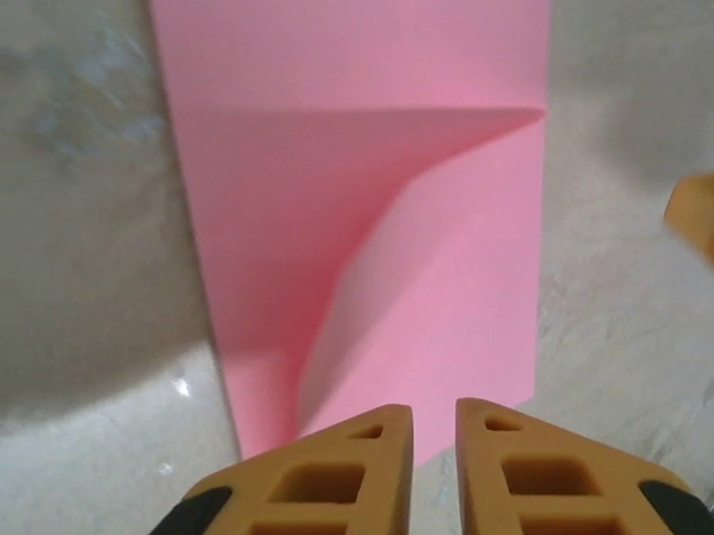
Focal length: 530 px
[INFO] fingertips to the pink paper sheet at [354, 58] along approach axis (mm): 43
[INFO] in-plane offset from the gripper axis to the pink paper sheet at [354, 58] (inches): left: 0.6, up: 2.2
